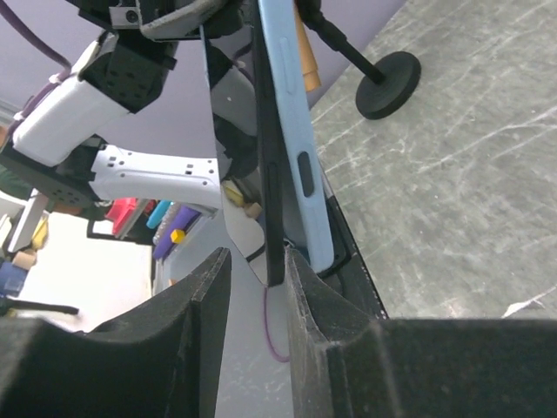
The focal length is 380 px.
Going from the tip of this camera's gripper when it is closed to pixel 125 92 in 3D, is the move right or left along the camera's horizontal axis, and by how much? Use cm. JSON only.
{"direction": "left", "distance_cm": 12.7}

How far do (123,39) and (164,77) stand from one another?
44mm

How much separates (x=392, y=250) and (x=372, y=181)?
113mm

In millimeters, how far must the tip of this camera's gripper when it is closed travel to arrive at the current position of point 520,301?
288

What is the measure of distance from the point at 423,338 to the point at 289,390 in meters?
0.508

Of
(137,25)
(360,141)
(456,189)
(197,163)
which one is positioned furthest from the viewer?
(360,141)

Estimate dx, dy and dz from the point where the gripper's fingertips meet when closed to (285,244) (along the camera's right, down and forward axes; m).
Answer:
(0.011, -0.003, 0.008)

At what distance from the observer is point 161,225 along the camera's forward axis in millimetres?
1038

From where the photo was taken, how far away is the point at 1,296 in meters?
2.350

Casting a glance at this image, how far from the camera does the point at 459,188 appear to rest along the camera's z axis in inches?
16.40

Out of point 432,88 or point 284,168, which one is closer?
point 284,168

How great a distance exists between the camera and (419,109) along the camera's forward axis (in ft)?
1.673

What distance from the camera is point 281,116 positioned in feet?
0.429

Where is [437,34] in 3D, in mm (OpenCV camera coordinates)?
(227, -249, 539)

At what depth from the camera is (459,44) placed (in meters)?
0.499

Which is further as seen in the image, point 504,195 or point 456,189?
point 456,189

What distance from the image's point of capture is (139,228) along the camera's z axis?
1.461 m

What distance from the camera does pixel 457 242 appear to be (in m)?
0.395

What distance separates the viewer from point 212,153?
0.803 m

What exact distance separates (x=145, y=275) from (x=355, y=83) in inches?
107.95

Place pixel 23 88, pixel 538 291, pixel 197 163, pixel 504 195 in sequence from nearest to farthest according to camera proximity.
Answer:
pixel 538 291
pixel 504 195
pixel 197 163
pixel 23 88

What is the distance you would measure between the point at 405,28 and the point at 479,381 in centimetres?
67.2

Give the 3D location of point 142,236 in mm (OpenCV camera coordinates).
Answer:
(-545, 110, 1496)

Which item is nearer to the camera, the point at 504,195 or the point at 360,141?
the point at 504,195

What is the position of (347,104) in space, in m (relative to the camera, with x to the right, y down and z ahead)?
(0.117, -0.178, 0.643)

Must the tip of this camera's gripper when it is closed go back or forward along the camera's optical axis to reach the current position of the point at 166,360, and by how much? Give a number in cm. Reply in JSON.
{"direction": "back", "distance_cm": 8.8}

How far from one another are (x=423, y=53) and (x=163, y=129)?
1.602ft
